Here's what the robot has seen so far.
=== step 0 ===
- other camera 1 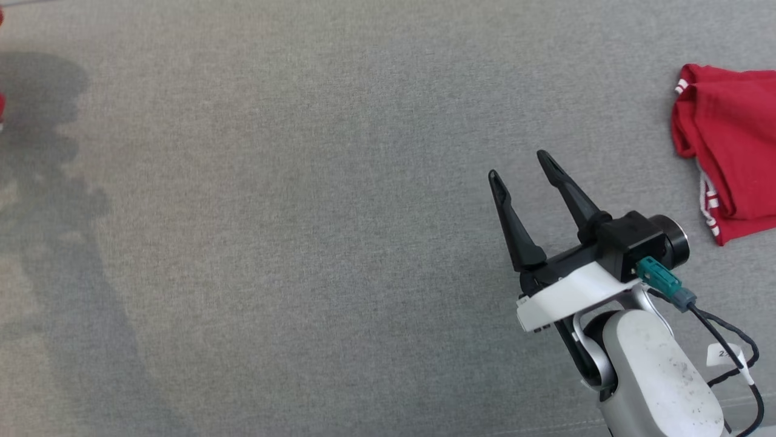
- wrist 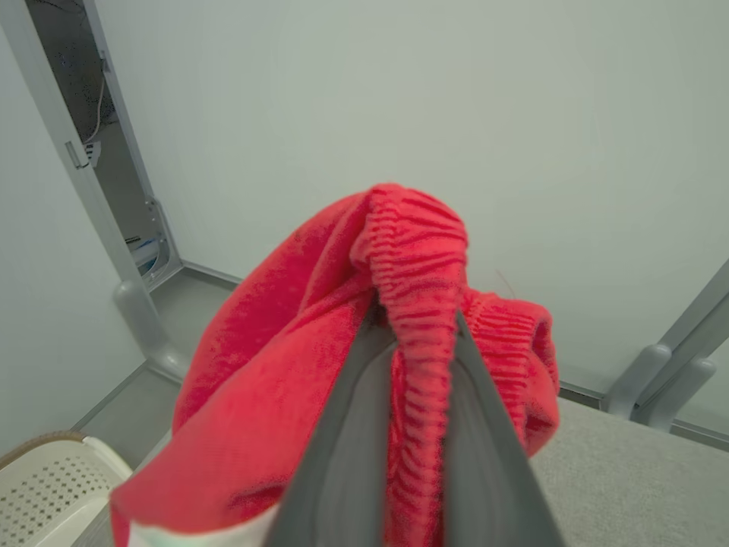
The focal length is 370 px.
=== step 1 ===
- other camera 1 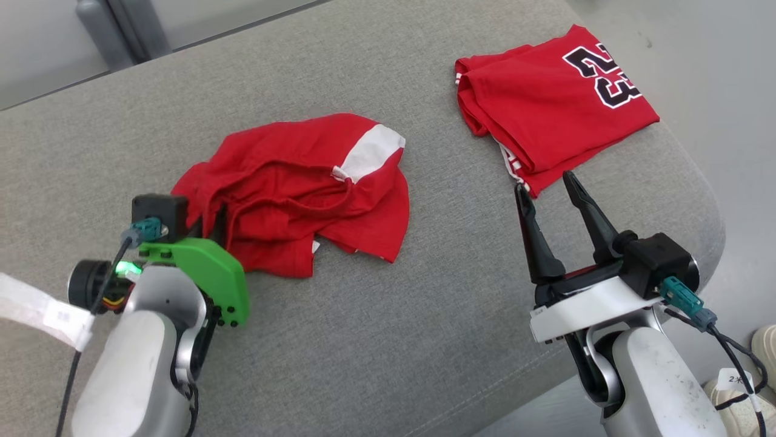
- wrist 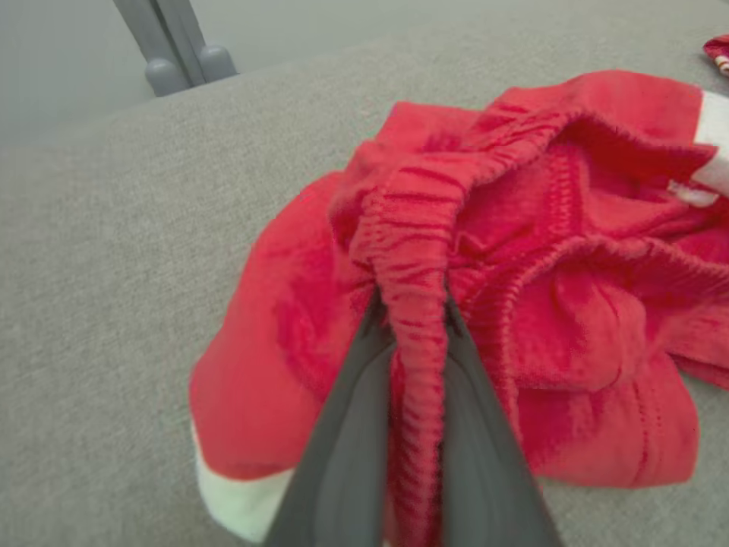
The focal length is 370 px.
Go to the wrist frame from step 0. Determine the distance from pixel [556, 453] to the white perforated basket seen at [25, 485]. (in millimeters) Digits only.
674
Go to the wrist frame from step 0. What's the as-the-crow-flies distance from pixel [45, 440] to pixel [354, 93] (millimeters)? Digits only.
642
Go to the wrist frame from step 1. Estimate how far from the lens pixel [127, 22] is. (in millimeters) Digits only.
427
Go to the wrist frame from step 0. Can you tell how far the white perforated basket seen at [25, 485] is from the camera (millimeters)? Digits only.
521
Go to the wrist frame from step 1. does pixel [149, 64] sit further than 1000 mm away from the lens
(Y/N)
N.
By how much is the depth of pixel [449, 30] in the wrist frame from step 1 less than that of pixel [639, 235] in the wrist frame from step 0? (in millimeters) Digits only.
159
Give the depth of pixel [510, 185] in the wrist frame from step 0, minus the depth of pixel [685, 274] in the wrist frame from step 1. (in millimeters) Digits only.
366
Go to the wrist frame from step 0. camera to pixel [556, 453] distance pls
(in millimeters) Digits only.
312
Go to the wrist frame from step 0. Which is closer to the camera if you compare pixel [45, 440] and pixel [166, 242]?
pixel [45, 440]
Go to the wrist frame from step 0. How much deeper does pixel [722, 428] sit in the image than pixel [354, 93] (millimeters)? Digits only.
90
